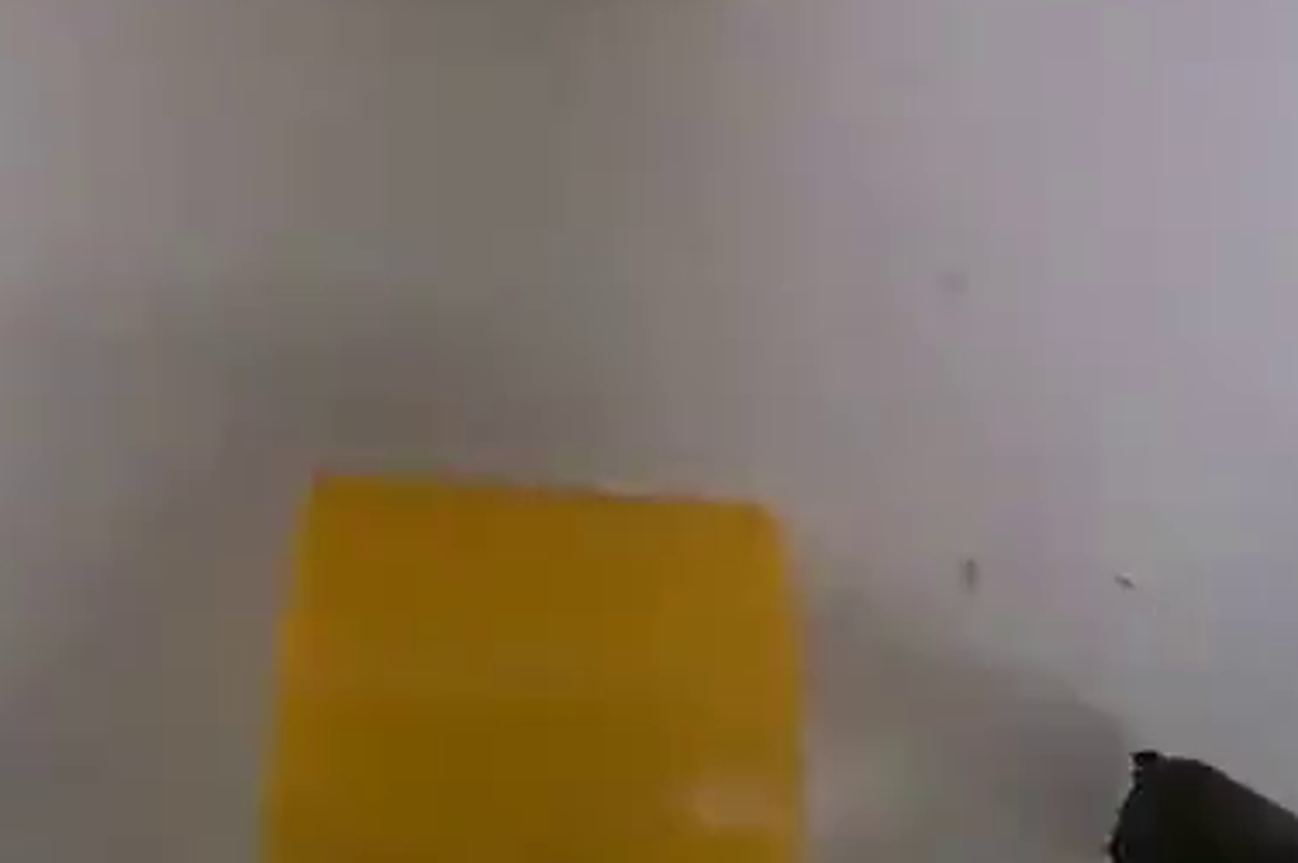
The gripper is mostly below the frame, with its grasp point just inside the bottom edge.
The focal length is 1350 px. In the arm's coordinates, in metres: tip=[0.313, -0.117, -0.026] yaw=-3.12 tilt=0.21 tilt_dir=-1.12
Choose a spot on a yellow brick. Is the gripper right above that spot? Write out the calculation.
Yellow brick: pixel (540, 719)
Where the gripper would land: (475, 840)
Offset right in the image ≈ 0.005 m
Offset up in the image ≈ 0.019 m
Image right, in the arm's axes = (cos(yaw), sin(yaw)) = (cos(-3.12), sin(-3.12)) = (-1.000, -0.022)
Image up, in the arm's axes = (-sin(yaw), cos(yaw)) = (0.022, -1.000)
Move = offset right × image right + offset up × image up = 0.005 × (-1.000, -0.022) + 0.019 × (0.022, -1.000) = (-0.005, -0.019) m
Goal = tip + move = (0.313, -0.117) + (-0.005, -0.019) = (0.308, -0.136) m
Length of the move = √((-0.005)² + (-0.019)²) = 0.01965 m
Lined up (within 0.02 m)? 0.01965 < 0.02, so yes
